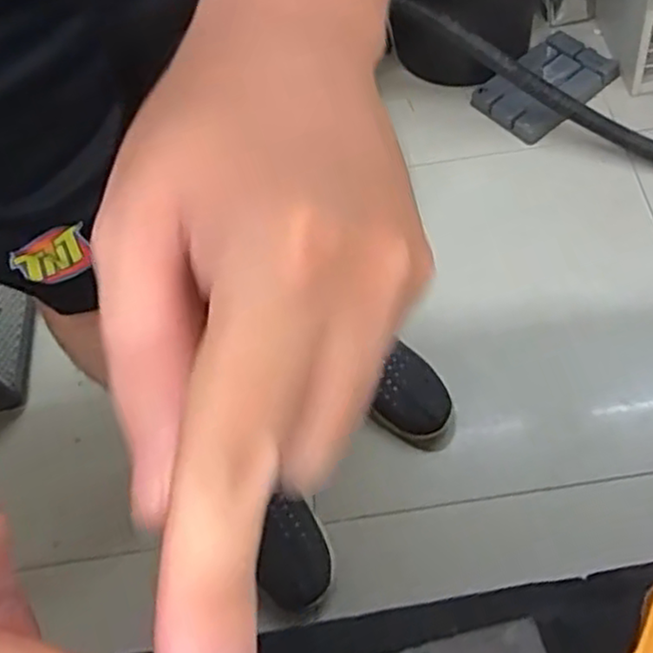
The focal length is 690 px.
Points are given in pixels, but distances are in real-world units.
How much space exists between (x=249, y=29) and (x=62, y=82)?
0.367 meters

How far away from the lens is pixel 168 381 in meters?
0.175

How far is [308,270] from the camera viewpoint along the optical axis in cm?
14.9

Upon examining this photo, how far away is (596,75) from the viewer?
1.243 m

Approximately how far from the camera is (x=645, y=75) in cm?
119.7

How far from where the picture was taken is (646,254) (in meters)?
1.088

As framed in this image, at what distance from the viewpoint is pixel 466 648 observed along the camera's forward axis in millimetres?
172

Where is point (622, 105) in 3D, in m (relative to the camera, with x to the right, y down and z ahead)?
(0.591, -0.439, 1.246)

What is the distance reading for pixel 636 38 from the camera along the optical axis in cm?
113.4

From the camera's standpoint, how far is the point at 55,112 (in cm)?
51.1

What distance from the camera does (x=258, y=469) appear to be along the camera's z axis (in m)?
0.156

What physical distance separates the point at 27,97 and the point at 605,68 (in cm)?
112.5

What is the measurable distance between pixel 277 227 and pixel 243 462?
4.9cm

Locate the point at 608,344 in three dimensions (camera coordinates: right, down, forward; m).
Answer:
(0.446, 0.024, 1.058)

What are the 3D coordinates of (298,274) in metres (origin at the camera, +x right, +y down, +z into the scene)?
(-0.005, -0.012, 0.148)
